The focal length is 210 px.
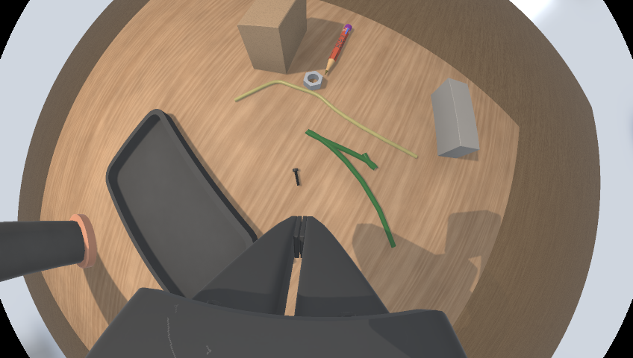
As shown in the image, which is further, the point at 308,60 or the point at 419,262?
the point at 308,60

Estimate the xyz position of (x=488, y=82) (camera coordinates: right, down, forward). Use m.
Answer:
(1.398, -0.785, 1.178)

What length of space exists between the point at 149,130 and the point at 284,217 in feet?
0.69

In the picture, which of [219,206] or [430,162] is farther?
[430,162]

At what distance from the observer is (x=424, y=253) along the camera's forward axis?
0.659 ft

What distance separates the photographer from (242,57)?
226mm

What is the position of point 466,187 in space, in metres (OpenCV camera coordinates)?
(0.184, 0.010, 0.212)

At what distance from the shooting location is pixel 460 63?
1184 millimetres

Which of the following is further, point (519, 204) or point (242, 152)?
point (519, 204)

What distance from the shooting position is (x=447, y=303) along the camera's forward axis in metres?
0.19

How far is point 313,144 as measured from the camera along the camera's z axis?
0.699 ft

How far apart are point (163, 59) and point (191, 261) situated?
293mm

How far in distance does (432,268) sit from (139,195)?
1.181ft

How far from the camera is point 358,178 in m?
0.20

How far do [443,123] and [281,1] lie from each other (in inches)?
8.45

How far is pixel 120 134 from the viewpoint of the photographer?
8.24 inches

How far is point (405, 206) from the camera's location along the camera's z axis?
0.680 feet
